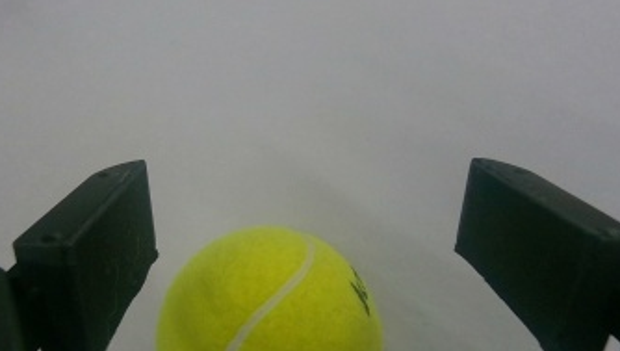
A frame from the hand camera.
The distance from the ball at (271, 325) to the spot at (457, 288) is 8.7 cm.
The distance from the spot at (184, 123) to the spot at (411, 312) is 13.9 cm.
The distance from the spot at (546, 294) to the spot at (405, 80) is 14.3 cm.
